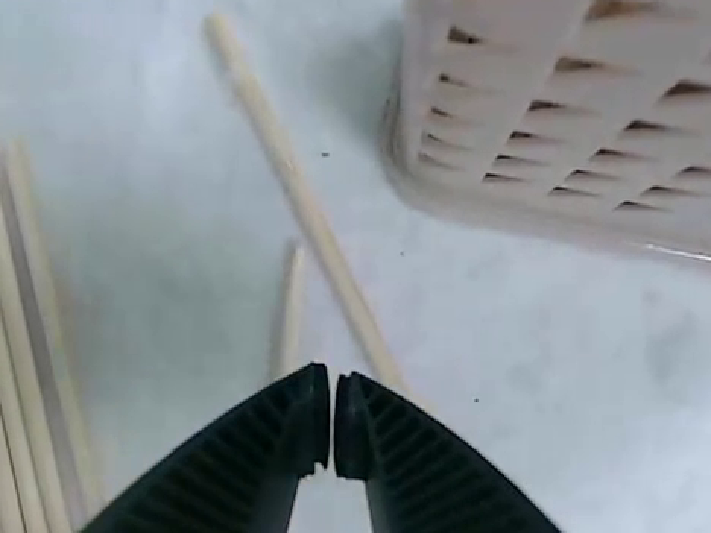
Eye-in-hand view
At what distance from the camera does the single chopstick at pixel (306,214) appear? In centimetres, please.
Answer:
19.9 cm.
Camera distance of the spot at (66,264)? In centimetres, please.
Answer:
19.9 cm, roughly.
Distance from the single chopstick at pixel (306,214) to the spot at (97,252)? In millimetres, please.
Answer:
~60 mm
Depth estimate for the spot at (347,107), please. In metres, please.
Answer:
0.205 m, roughly.
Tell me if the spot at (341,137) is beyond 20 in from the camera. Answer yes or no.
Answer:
No
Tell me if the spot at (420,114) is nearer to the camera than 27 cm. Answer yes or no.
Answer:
Yes
